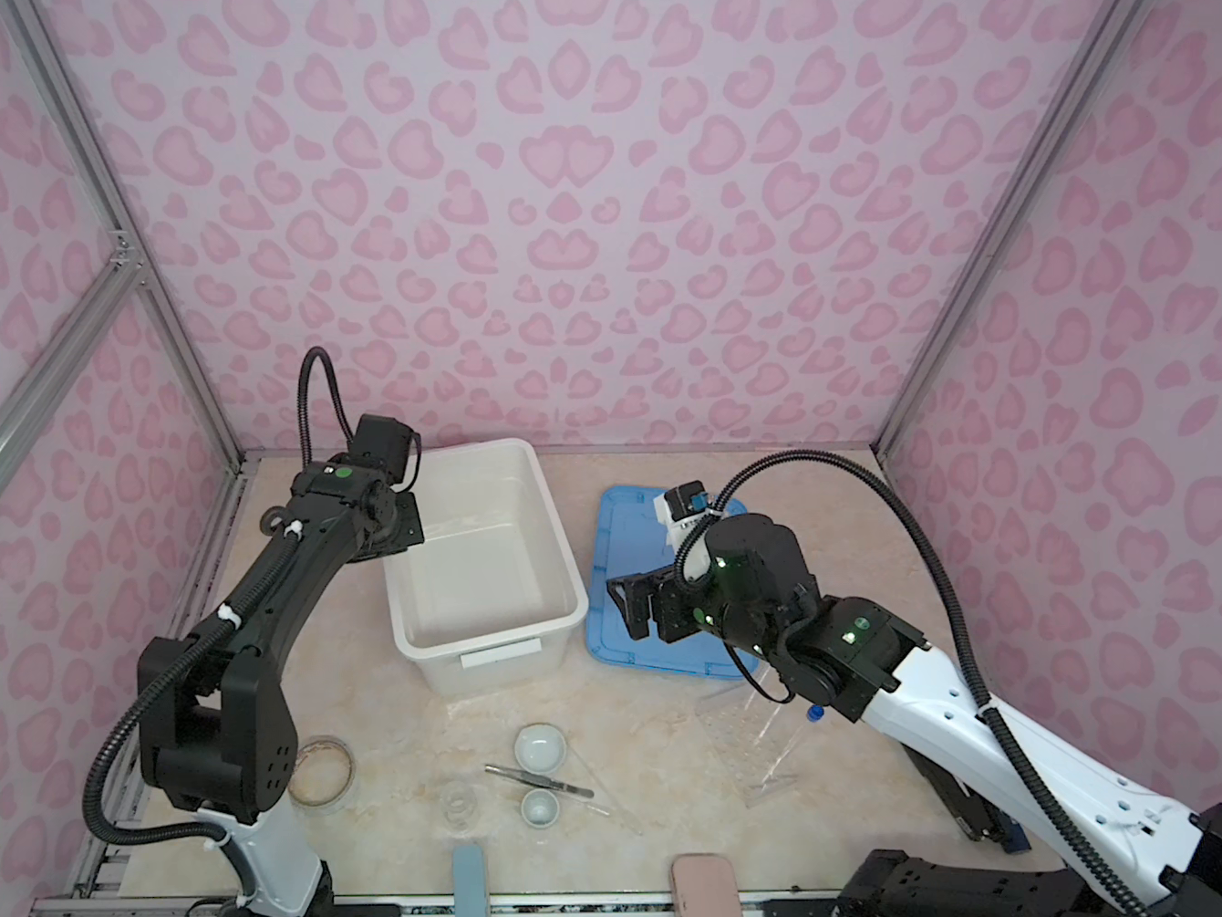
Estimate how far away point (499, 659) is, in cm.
78.5
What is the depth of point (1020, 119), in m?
0.85
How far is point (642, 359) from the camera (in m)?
1.13
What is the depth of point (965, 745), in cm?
46.0
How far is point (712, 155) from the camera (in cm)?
88.6
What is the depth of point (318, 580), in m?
0.58
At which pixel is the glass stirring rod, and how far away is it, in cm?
(584, 761), 88.0 cm
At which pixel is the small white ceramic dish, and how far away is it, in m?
(540, 807), 0.832 m
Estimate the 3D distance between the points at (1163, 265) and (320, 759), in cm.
112.8
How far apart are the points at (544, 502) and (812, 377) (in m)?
0.55
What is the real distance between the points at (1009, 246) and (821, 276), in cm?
23.9
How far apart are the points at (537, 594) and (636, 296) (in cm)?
47.6
